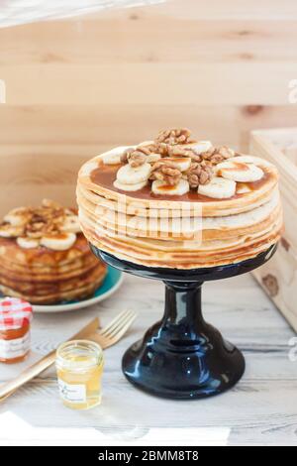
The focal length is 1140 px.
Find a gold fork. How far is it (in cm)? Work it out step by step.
Location: (114, 329)
Endpoints: (96, 342), (135, 312)
Apparent size = sqrt((135 - 96)^2 + (342 - 312)^2) = 49 px
Real size ≈ 4.9 cm
Distance from the camera = focal length * real size / apparent size = 1140 * 4.9 / 49 = 114.0 cm
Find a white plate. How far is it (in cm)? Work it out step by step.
Location: (96, 297)
Endpoints: (35, 311), (123, 278)
Apparent size = sqrt((123 - 35)^2 + (311 - 278)^2) = 94 px
Real size ≈ 10.3 cm
Distance from the camera = focal length * real size / apparent size = 1140 * 10.3 / 94 = 124.9 cm
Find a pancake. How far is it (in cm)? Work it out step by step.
Location: (179, 205)
Endpoints: (78, 199), (280, 209)
Apparent size = sqrt((280 - 78)^2 + (209 - 199)^2) = 202 px
Real size ≈ 17.6 cm
Distance from the camera = focal length * real size / apparent size = 1140 * 17.6 / 202 = 99.3 cm
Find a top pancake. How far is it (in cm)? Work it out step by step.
Location: (179, 203)
Endpoints: (78, 189), (270, 195)
Apparent size = sqrt((270 - 78)^2 + (195 - 189)^2) = 192 px
Real size ≈ 16.6 cm
Distance from the camera = focal length * real size / apparent size = 1140 * 16.6 / 192 = 98.6 cm
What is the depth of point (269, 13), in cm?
124.9
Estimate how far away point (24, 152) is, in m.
1.31
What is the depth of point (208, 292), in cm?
124.6
